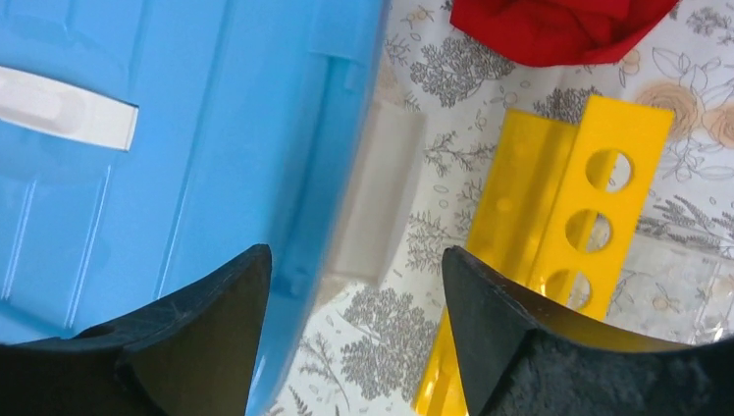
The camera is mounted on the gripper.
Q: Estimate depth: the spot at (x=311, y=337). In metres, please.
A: Maybe 0.350m.
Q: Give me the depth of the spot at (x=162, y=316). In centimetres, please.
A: Looks like 8.2cm.
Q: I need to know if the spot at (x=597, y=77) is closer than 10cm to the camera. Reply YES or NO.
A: NO.
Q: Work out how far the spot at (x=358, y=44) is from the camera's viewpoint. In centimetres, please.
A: Roughly 15.0cm from the viewpoint.
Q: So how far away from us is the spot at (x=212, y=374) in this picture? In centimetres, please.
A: I'd say 9.1cm.
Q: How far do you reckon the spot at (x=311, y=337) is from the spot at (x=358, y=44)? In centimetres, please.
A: Just about 26.3cm.
